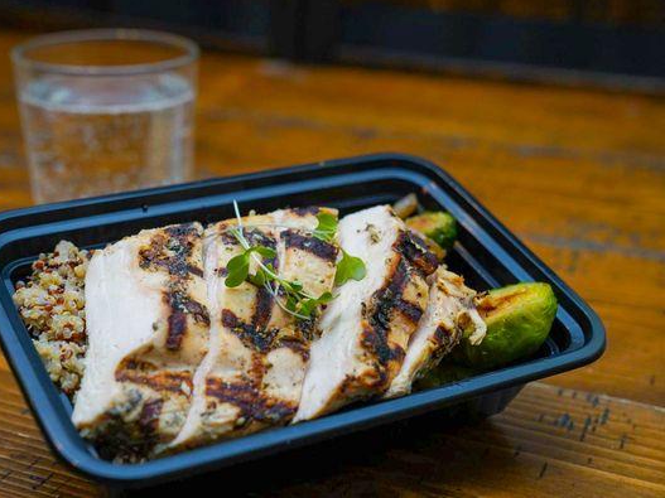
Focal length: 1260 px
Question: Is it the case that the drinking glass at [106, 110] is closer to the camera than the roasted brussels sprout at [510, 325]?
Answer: no

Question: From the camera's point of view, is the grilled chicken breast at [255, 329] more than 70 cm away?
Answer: no

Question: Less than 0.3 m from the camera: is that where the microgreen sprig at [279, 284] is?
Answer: no

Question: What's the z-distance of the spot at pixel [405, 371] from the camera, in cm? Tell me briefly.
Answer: The spot at pixel [405, 371] lies at roughly 39.9 cm from the camera.

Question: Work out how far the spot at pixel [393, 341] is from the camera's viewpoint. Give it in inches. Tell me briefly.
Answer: Measured from the camera, the spot at pixel [393, 341] is 15.9 in away.

